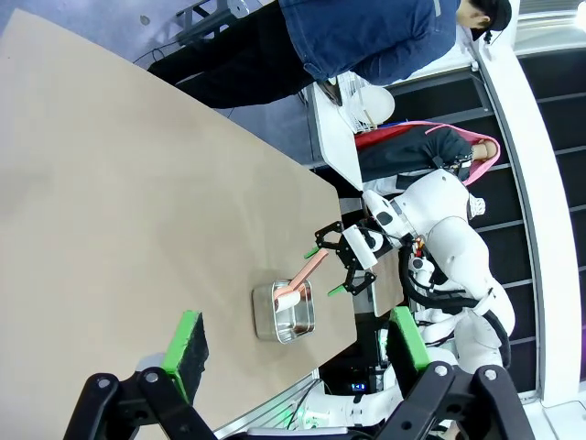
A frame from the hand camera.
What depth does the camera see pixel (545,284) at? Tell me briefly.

Depth: 345.1 centimetres.

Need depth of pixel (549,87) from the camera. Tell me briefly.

Approximately 358.0 centimetres.

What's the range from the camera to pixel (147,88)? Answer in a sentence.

The camera is 47.8 centimetres from pixel (147,88).

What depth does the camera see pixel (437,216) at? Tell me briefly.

58.1 centimetres from the camera.

